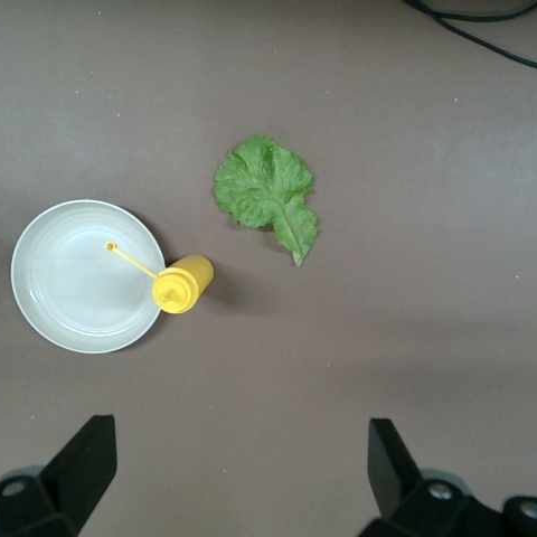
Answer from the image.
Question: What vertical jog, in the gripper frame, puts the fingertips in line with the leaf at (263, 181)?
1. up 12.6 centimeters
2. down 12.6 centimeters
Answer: 1. up 12.6 centimeters

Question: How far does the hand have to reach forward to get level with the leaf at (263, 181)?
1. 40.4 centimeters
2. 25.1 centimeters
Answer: 1. 40.4 centimeters

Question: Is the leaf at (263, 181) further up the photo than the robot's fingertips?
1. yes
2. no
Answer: 1. yes

